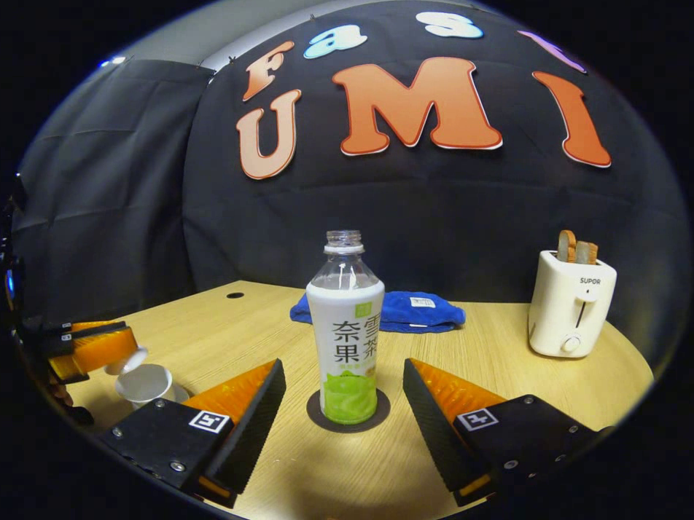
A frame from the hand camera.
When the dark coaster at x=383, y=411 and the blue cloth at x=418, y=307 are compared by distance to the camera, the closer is the dark coaster.
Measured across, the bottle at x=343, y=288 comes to 4 cm.
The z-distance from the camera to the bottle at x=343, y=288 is 14 cm.
